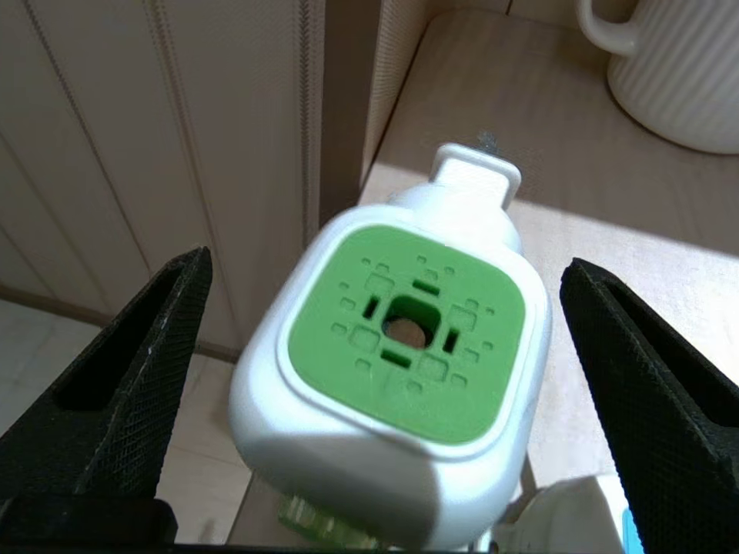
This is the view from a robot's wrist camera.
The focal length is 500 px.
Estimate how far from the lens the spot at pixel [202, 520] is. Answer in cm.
Around 82.1 cm.
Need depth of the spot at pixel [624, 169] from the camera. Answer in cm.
23.6 cm.
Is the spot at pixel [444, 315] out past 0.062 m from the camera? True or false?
true
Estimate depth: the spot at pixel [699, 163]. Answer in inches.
The spot at pixel [699, 163] sits about 9.6 in away.
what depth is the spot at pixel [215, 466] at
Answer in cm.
That's 85.9 cm.
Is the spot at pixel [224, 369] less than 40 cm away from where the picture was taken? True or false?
false
